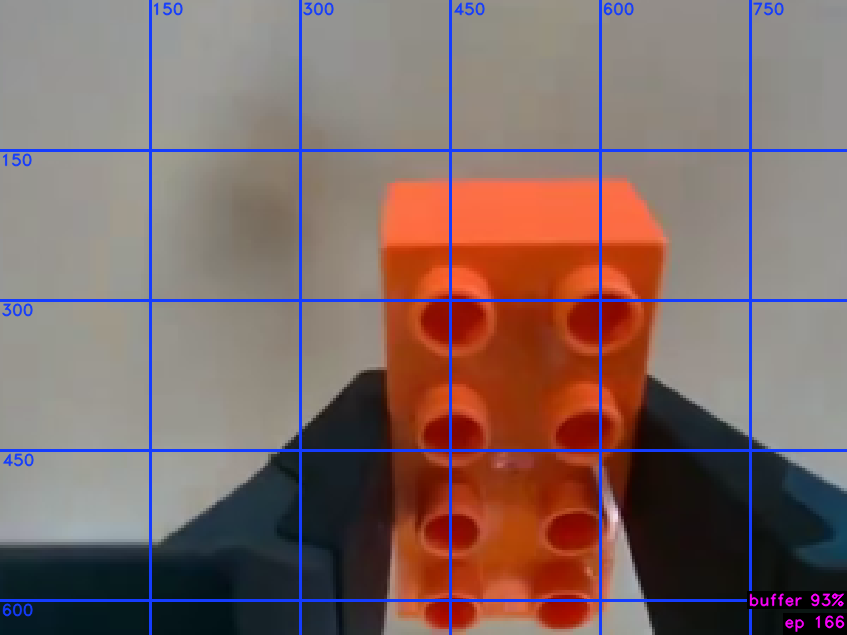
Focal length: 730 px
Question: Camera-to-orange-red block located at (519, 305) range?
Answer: Estimated at 0.081 m.

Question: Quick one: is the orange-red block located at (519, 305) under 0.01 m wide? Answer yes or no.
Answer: no

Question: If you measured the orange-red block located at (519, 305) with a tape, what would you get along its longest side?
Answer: Approximately 0.062 m.

